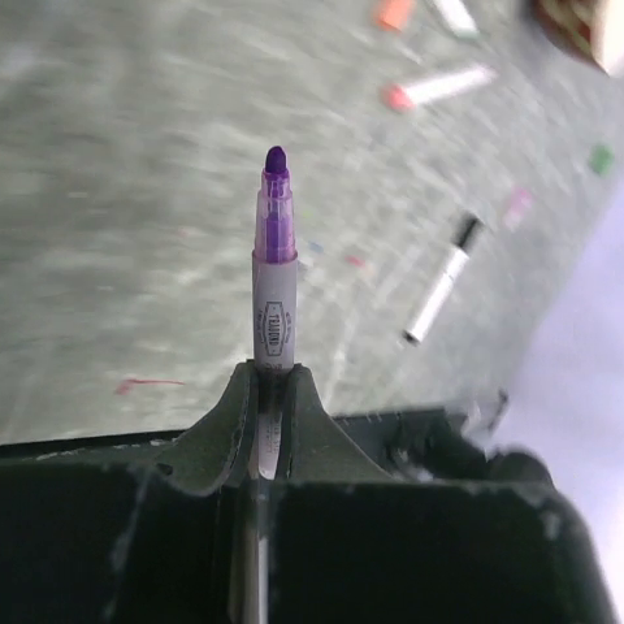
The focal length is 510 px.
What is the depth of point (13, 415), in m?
0.222
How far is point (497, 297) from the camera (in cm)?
59.0
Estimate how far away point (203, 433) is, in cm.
9.2
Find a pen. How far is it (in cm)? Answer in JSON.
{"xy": [472, 226], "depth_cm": 44.7}
